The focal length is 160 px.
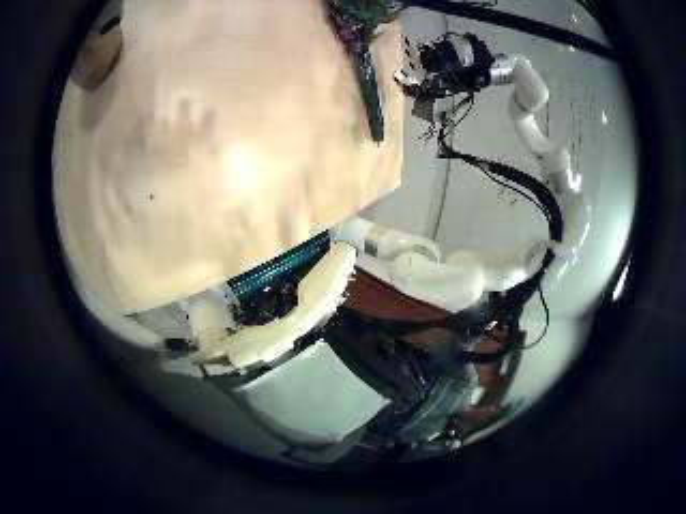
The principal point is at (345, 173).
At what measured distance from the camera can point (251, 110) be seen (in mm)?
251

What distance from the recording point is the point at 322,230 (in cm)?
43.2

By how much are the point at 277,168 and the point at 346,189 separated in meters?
0.23

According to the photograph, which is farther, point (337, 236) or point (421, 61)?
point (337, 236)

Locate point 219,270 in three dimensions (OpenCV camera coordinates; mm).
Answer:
(-246, 191, 234)

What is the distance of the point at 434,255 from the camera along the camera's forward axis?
15.09 inches

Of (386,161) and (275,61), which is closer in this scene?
(275,61)

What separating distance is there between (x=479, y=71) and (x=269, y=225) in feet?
1.79

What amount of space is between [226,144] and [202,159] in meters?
0.05

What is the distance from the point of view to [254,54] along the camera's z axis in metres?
0.23

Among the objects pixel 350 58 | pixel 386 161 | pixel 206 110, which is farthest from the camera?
pixel 386 161

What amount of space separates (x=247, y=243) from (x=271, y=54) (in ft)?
1.22

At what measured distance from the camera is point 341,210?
48.2 centimetres

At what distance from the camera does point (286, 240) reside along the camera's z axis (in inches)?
13.63

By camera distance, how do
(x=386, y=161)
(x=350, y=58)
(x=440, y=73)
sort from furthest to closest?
(x=386, y=161) → (x=350, y=58) → (x=440, y=73)

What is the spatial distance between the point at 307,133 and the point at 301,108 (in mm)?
58

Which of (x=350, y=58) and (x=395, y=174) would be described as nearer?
(x=350, y=58)

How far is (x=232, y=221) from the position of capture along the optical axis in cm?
25.3

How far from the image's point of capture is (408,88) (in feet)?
1.07

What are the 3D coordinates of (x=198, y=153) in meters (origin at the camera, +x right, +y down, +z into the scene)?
(-0.231, -0.032, 0.197)

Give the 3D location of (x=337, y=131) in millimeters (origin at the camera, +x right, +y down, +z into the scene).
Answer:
(-21, -109, 417)

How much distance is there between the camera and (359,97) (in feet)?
1.50
